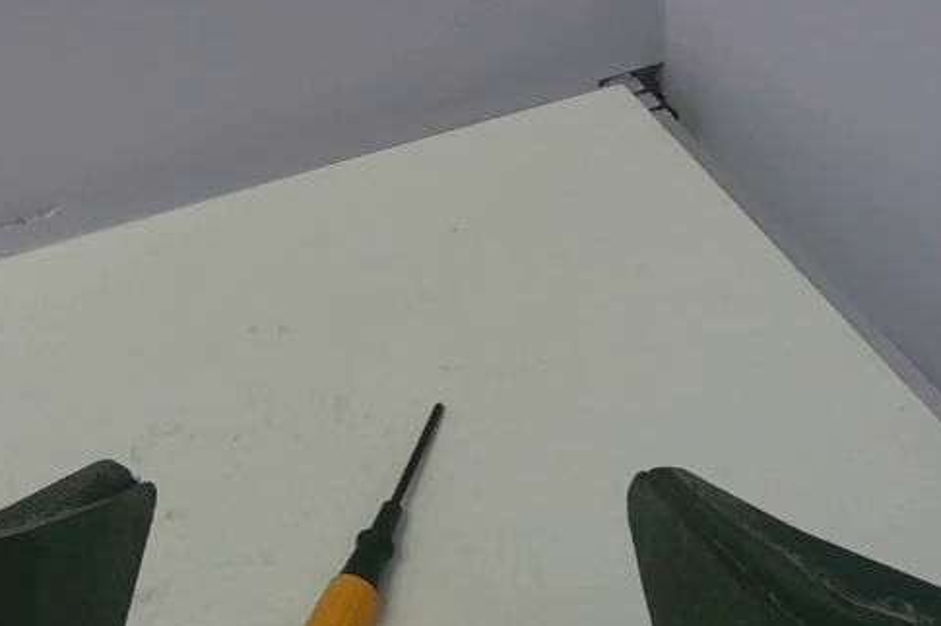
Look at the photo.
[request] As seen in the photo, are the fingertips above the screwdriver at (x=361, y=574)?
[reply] yes
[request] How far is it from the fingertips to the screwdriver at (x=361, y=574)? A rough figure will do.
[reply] 18 cm
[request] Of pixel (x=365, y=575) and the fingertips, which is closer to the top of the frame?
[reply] the fingertips
